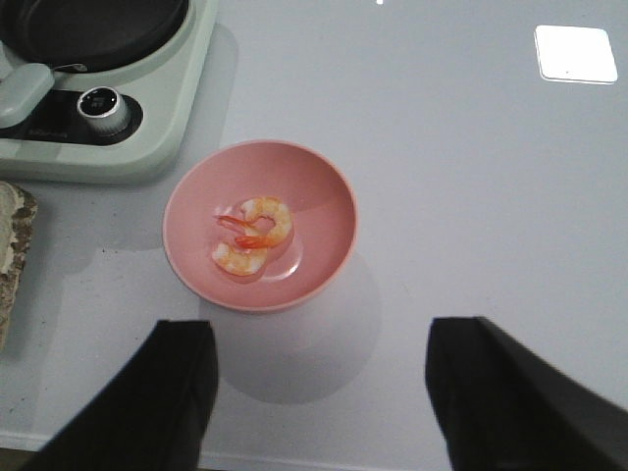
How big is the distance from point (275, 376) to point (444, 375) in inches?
9.99

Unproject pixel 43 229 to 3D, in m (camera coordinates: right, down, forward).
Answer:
(-0.217, 0.004, 0.396)

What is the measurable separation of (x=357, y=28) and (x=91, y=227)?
0.326 metres

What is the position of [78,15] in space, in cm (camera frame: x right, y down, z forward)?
(-20.8, -18.7, 43.7)

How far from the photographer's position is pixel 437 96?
0.459m

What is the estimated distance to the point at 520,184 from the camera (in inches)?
16.09

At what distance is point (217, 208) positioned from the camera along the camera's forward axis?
14.77 inches

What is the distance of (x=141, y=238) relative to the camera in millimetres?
390

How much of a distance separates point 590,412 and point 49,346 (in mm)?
363

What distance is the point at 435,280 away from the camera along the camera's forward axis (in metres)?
0.368

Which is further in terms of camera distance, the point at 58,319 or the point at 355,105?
the point at 355,105

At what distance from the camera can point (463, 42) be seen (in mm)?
493

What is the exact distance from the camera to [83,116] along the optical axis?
0.351m

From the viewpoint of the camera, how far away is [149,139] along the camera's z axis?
365 mm

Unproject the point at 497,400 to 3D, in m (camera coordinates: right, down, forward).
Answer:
(0.032, 0.031, 0.085)

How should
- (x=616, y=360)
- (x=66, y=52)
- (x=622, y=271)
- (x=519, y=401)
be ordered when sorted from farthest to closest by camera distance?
(x=66, y=52), (x=622, y=271), (x=616, y=360), (x=519, y=401)

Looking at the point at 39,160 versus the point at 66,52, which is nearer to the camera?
the point at 39,160

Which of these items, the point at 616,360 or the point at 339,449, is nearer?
the point at 339,449

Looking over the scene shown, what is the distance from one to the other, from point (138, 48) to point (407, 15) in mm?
280

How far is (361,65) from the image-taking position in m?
0.481

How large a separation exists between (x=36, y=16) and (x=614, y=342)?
1.778 ft

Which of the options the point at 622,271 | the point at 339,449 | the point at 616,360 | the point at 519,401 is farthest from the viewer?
the point at 622,271

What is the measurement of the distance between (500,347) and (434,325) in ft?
0.056
